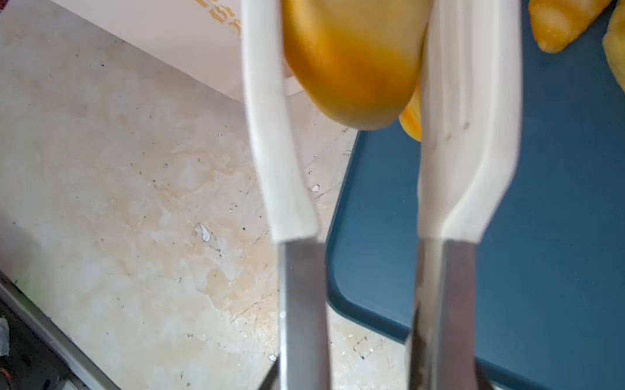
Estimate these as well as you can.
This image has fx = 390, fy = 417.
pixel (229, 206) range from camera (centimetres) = 39.9
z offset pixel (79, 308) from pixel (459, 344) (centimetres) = 38.6
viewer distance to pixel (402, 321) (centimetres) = 32.6
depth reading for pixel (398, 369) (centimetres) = 32.8
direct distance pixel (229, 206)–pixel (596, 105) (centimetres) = 33.4
